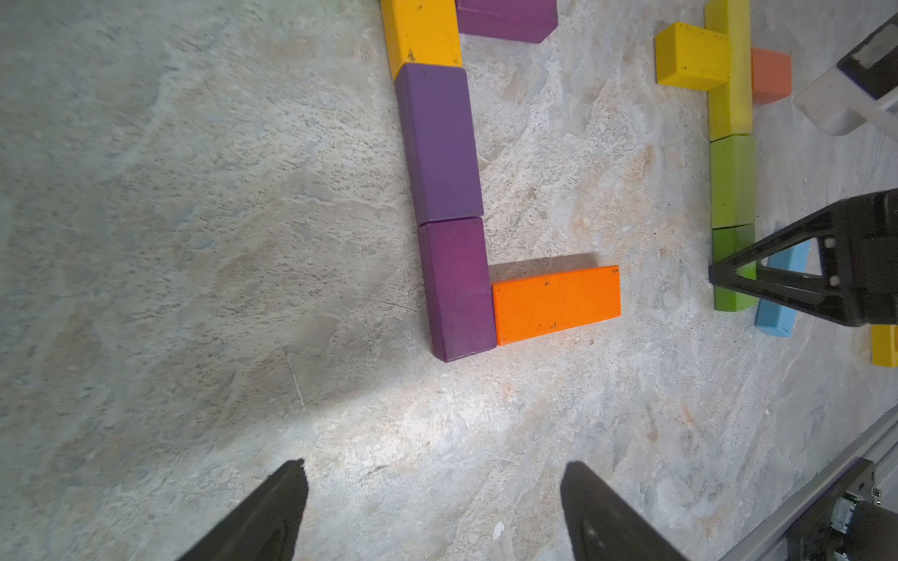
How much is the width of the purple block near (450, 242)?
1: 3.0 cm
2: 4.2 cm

1

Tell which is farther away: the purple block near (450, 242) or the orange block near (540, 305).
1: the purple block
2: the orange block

2

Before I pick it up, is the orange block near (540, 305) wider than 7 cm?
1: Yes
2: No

2

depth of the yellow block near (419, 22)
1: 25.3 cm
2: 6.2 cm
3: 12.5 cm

3

